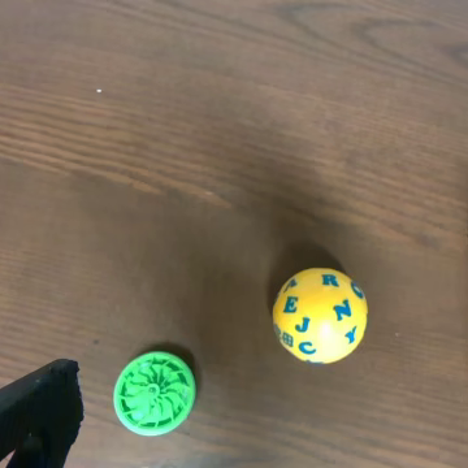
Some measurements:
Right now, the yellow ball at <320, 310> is 18 cm from the gripper tips.
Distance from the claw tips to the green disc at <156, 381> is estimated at 21 cm.
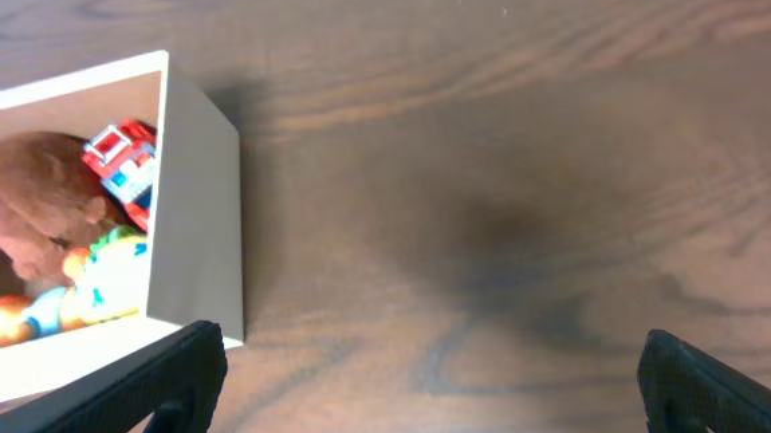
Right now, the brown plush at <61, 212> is 32 cm from the gripper tips.
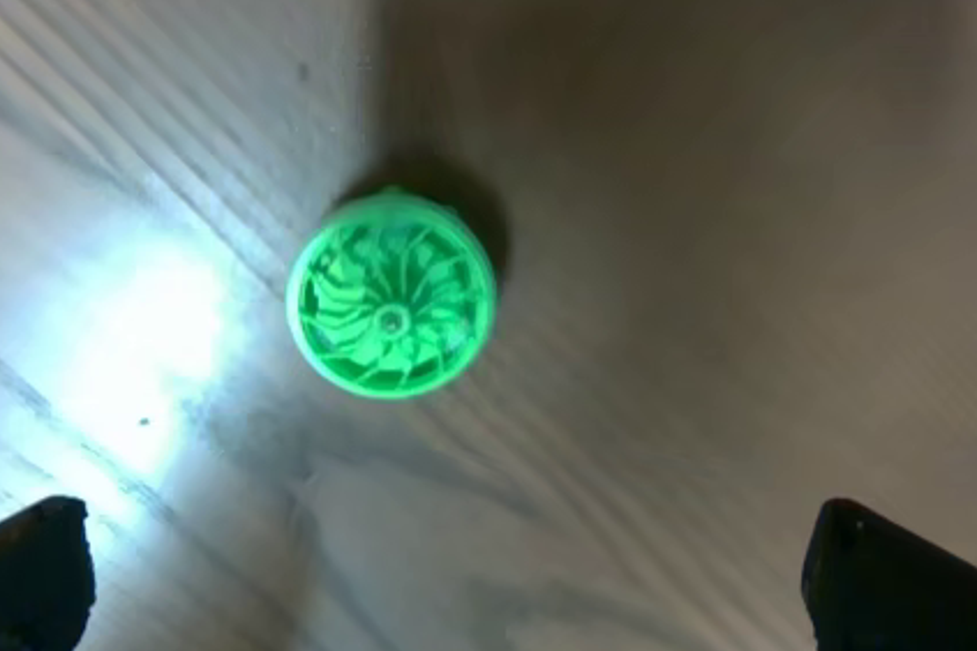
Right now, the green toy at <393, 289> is 9 cm from the gripper tips.
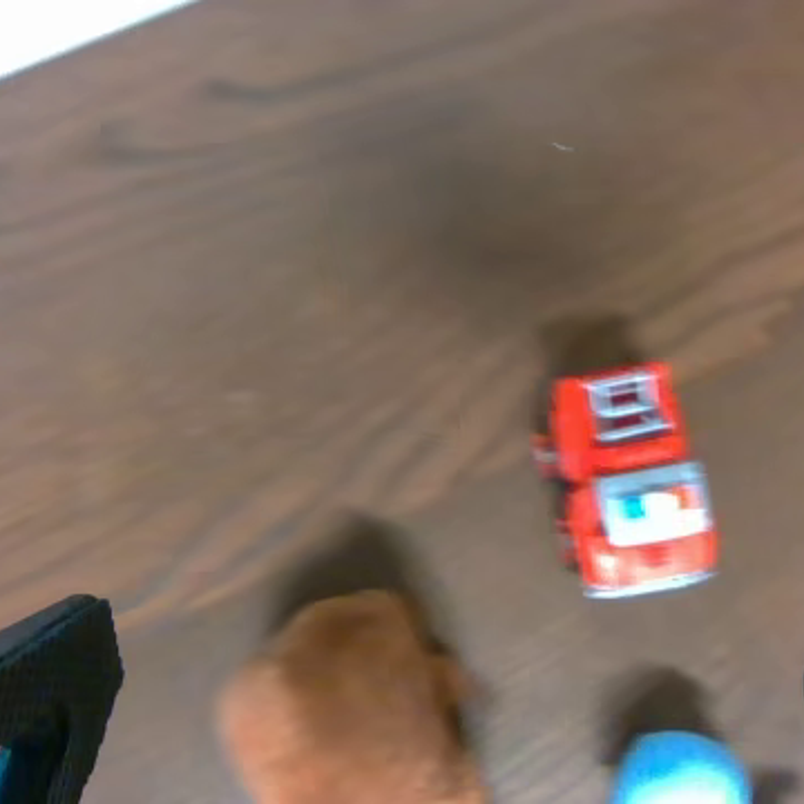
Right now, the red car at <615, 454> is 21 cm from the gripper tips.
